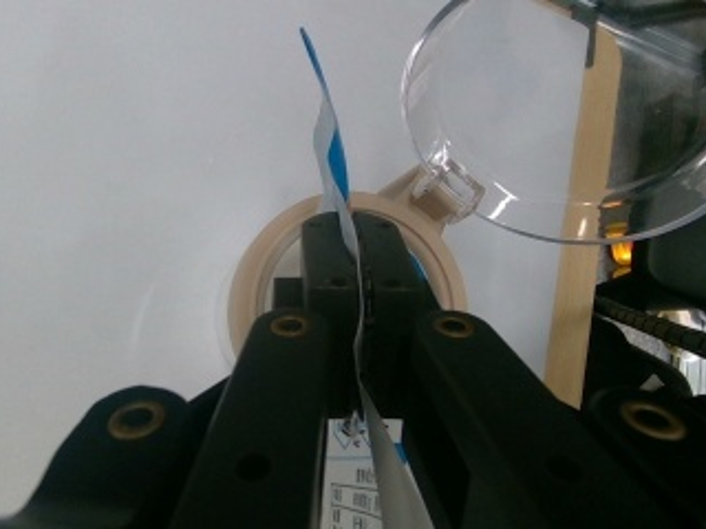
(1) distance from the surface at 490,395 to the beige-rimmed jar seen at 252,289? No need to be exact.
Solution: Somewhere around 91 millimeters.
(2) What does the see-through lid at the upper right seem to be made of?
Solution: Clear plastic
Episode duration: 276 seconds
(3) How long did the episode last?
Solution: The episode lasted 276 seconds.
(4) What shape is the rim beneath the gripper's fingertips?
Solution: Round, like a ring
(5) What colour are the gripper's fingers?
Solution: The gripper's fingers are black.
